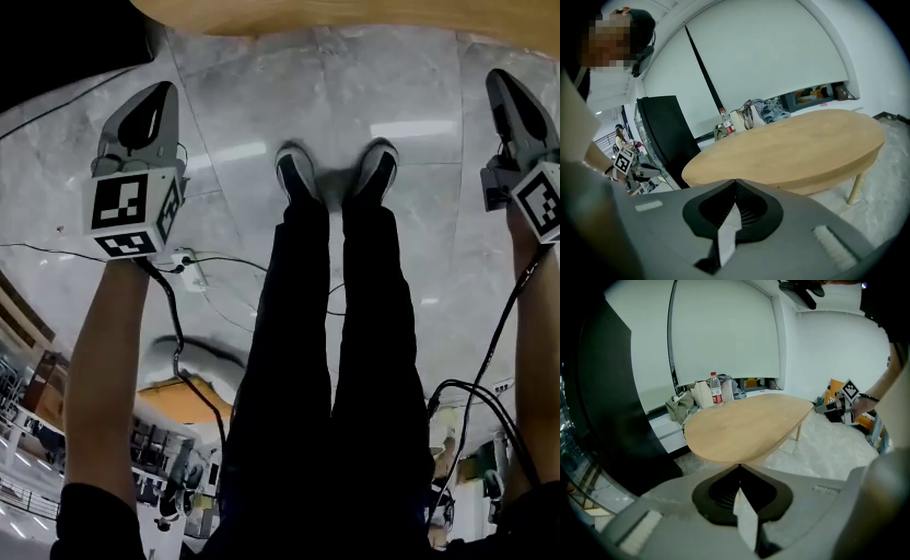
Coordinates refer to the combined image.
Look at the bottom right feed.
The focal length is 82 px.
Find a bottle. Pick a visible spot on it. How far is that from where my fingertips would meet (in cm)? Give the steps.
Where the fingertips would meet: at (741, 459), depth ≈ 11.0 cm
Bottle: at (716, 389), depth ≈ 45.0 cm
Forward = object depth - fingertip depth = 45.0 - 11.0 = 34.0 cm
Right of the fingertips ≈ -12.0 cm
Down from the fingertips ≈ -24.1 cm
Total distance = √(forward² + right² + down²) = √(34.0² + (-12.0)² + (-24.1)²) = 43.4 cm
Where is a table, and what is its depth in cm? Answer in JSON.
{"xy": [746, 425], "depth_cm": 32.4}
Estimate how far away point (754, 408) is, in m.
0.472
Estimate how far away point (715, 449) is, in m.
0.224
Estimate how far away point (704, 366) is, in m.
0.741
